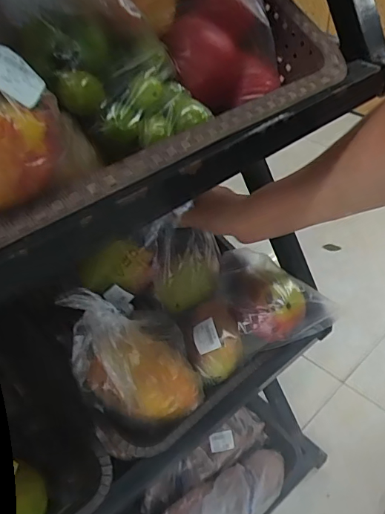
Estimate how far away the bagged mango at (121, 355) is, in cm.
50.5
